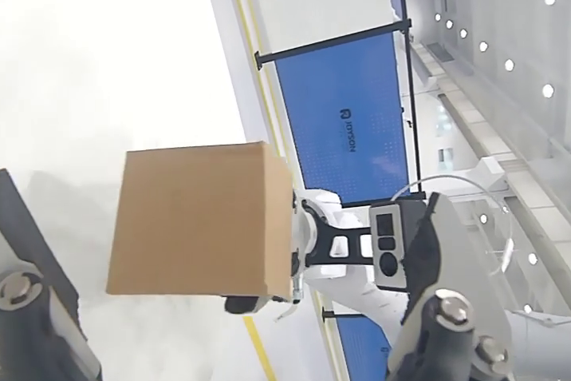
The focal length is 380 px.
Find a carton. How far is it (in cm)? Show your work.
Position in the image: (198, 220)
Endpoints: (199, 294), (209, 145)
Span in pixels = √((209 − 199)² + (294 − 145)²) = 149 px
Physical span ≈ 7.8 cm
Distance = focal length × physical span / span in pixels = 380 × 7.8 / 149 = 19.9 cm
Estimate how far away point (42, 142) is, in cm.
26.3
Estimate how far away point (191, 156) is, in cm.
21.0
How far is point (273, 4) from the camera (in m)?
2.860
